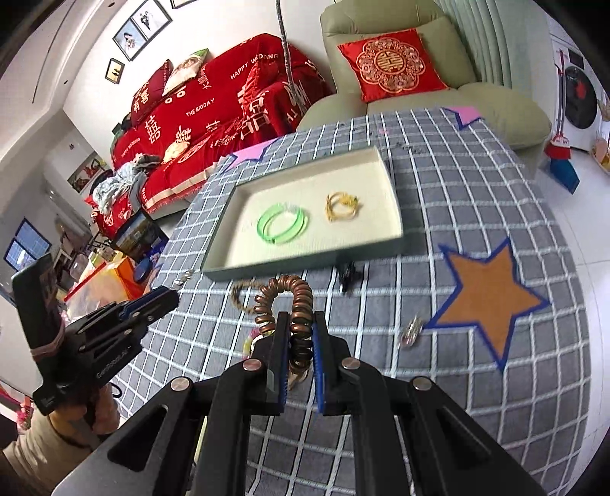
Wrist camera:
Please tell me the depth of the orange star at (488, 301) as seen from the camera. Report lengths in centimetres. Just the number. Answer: 17.9
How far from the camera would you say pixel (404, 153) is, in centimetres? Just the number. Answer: 35.5
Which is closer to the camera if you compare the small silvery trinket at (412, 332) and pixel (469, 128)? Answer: small silvery trinket at (412, 332)
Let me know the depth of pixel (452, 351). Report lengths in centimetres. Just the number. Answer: 17.4
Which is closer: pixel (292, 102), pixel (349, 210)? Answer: pixel (349, 210)
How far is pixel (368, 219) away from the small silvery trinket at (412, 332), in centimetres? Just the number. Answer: 16.2
